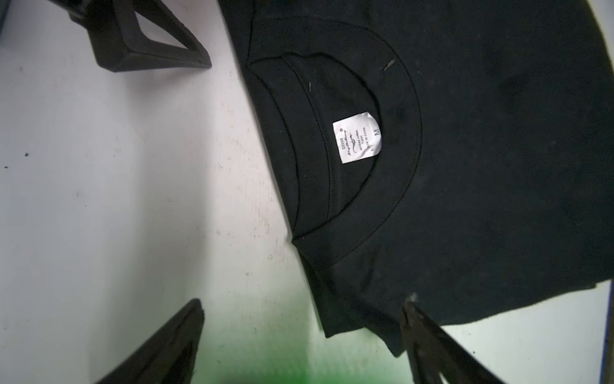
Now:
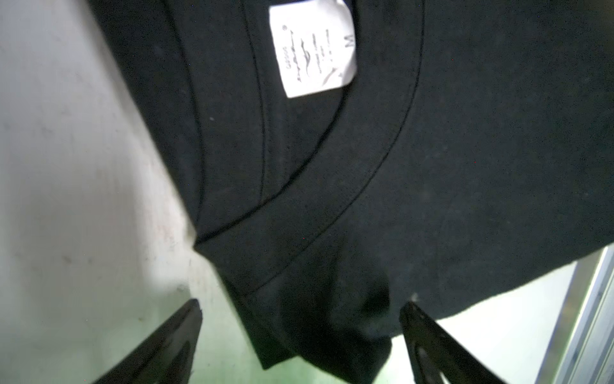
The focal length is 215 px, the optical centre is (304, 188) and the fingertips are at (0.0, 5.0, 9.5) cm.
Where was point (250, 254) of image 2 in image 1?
[321, 248]
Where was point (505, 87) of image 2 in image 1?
[487, 150]
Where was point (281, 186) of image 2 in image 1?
[340, 210]
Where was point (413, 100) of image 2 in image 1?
[418, 161]
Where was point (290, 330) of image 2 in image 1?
[346, 300]
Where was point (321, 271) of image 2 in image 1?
[364, 265]
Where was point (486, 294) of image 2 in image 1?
[505, 304]
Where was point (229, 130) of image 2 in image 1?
[312, 181]
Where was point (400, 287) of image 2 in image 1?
[422, 285]
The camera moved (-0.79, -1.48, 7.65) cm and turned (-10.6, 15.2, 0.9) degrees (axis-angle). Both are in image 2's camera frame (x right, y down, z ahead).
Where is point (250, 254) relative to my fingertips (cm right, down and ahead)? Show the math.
Match in image 1: (321, 248)
Lens distortion: small
With the camera's turn undone = (321, 248) rotated by (10.6, -15.2, -0.9) degrees = (264, 207)
Shift in y = 207 − 254 = -47 px
Pixels from centre = 207 − 188 = 19 px
Depth = (focal length × move down − pixels from centre × move ahead) ÷ shift = (215 × (-1.48) − 19 × 7.65) ÷ (-47) = (-318.2 − 145.35) ÷ (-47) = -463.55 ÷ (-47) = 9.9 cm
Right of the camera ≈ -2.4 cm
Down from the camera ≈ 2.8 cm
Offset = (right, down, depth) − fingertips = (-2.4, 2.8, 9.9) − (0.0, 5.0, 9.5) = (-2.4, -2.2, 0.4) cm
Would closing now pinch that exact spot? no
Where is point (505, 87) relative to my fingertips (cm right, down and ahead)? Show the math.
Match in image 1: (487, 150)
Lens distortion: small
With the camera's turn undone = (487, 150) rotated by (10.6, -15.2, -0.9) degrees = (410, 115)
Shift in x = 410 − 505 = -95 px
Pixels from centre = 410 − 304 = 106 px
Depth = (focal length × move right − pixels from centre × move ahead) ÷ shift = (215 × (-0.79) − 106 × 7.65) ÷ (-95) = (-169.85 − 810.9) ÷ (-95) = -980.75 ÷ (-95) = 10.3 cm
Right of the camera ≈ 9.7 cm
Down from the camera ≈ -4.5 cm
Offset = (right, down, depth) − fingertips = (9.7, -4.5, 10.3) − (0.0, 5.0, 9.5) = (9.7, -9.5, 0.8) cm
Would closing now pinch that exact spot? no
